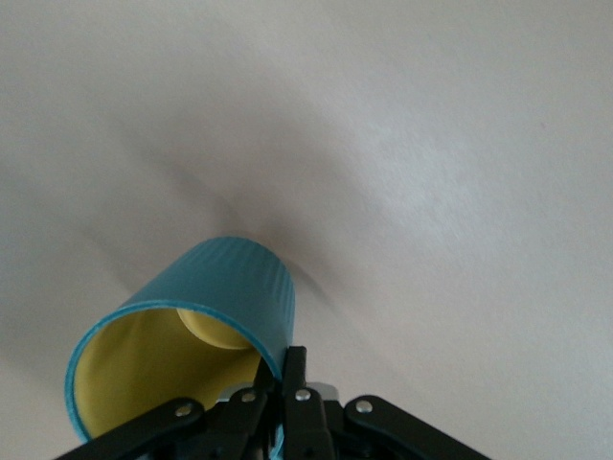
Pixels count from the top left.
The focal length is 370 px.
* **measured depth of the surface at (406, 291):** 9.4 inches
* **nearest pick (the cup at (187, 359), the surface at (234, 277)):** the surface at (234, 277)
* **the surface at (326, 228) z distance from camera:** 9.2 inches
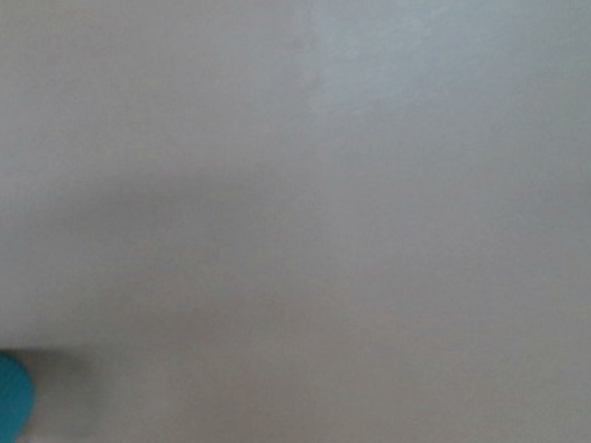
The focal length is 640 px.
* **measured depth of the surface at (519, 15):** 19.0 inches
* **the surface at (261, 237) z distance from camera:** 19.6 inches
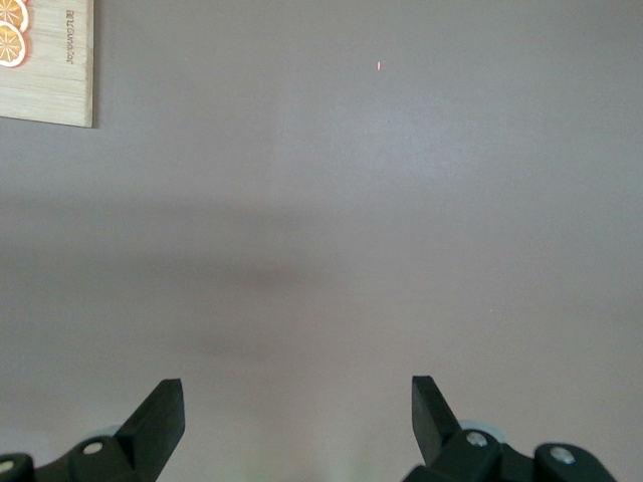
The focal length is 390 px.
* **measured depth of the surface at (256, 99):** 22.4 inches
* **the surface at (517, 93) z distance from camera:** 22.0 inches
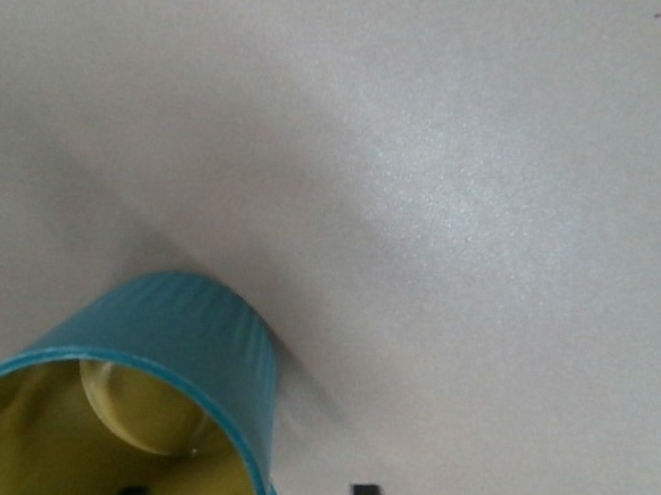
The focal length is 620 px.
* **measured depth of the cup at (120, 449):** 8.4 inches
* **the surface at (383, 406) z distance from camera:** 9.0 inches
